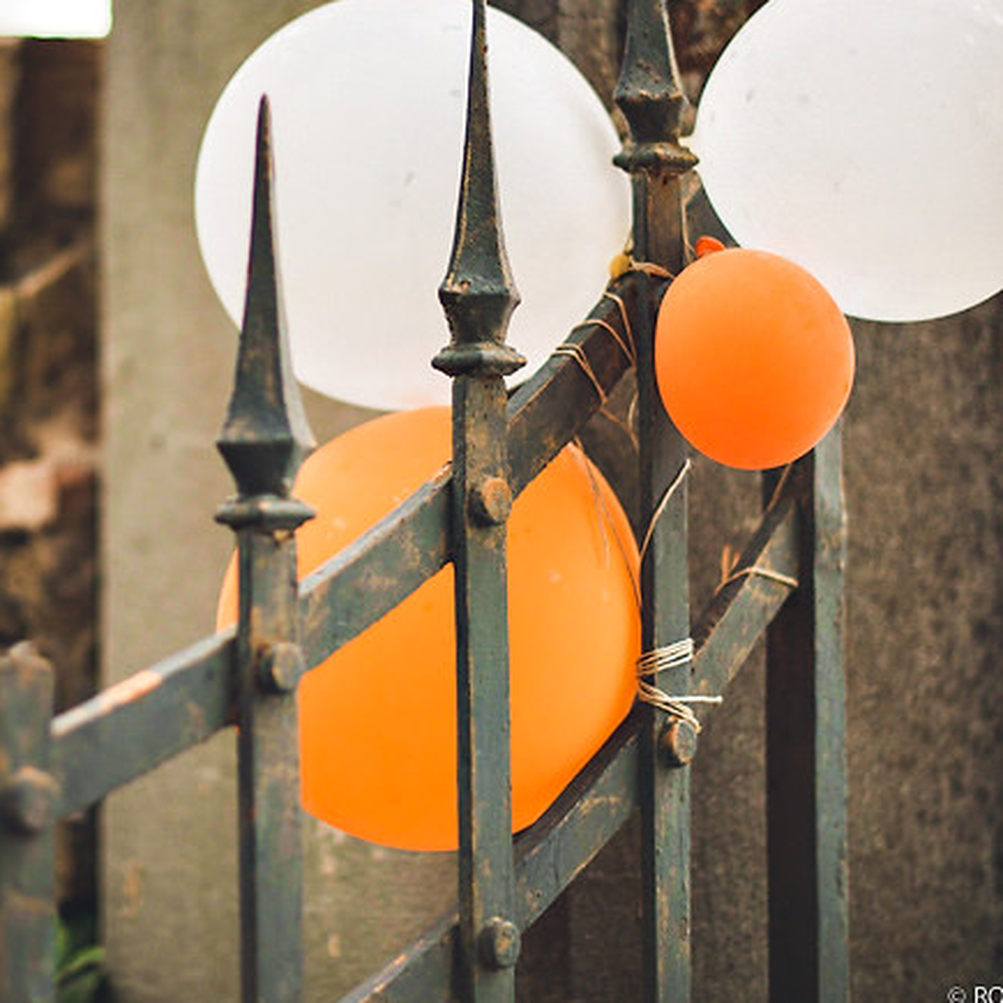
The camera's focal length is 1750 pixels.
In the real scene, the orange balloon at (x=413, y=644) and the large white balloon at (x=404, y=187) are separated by 26.9 cm, point to point.
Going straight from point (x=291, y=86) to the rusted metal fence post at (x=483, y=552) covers 31.0 cm.
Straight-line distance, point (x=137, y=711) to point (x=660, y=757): 36.5 cm.
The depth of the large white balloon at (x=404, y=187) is 104.3 cm.
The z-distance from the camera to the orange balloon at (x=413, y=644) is 97.1 cm.
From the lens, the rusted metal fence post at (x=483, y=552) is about 95.8 cm away.
